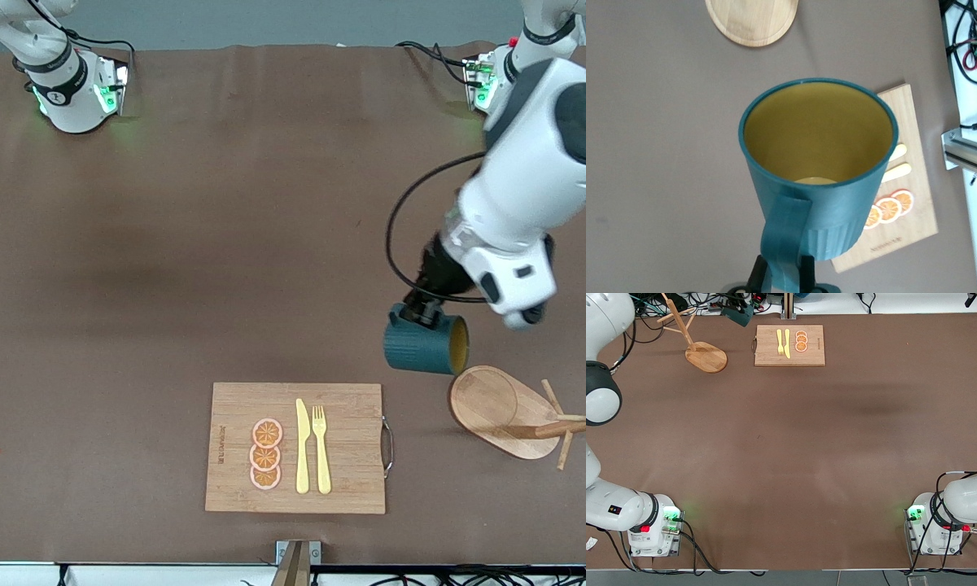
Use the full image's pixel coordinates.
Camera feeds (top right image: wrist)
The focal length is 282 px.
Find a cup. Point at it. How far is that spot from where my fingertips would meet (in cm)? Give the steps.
Where the fingertips would meet: at (785, 282), depth ≈ 16.4 cm
Cup: at (818, 166), depth ≈ 21.7 cm
Forward = object depth - fingertip depth = 21.7 - 16.4 = 5.3 cm
Right of the fingertips ≈ 2.3 cm
Down from the fingertips ≈ -7.0 cm
Total distance = sqrt(forward^2 + right^2 + down^2) = sqrt(5.3^2 + 2.3^2 + (-7.0)^2) = 9.1 cm
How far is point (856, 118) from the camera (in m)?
0.17
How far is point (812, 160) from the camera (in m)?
0.21
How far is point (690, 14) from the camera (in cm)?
41.5
